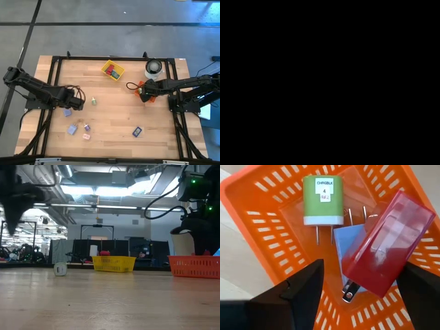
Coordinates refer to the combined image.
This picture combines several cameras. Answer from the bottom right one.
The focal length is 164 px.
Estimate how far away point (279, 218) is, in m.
0.146
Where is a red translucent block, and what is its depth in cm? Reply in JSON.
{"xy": [387, 244], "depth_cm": 8.7}
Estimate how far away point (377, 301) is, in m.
0.154
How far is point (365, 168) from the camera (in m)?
0.145
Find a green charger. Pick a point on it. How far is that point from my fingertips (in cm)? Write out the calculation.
Where the fingertips would meet: at (362, 266), depth: about 10.9 cm
Green charger: at (320, 201), depth: about 12.4 cm
Ahead = object depth - fingertip depth = 12.4 - 10.9 = 1.5 cm
Right of the fingertips: about -3.0 cm
Down from the fingertips: about -4.7 cm
Straight-line distance = sqrt(ahead^2 + right^2 + down^2) = sqrt(1.5^2 + (-3.0)^2 + (-4.7)^2) = 5.8 cm
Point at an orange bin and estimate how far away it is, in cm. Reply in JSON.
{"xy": [246, 183], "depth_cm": 10.7}
